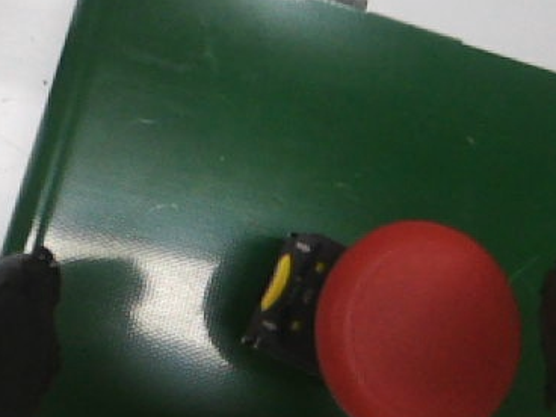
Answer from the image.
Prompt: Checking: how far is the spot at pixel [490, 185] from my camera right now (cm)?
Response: approx. 21.7 cm

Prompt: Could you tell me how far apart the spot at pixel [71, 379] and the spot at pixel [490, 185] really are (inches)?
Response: approx. 5.0 in

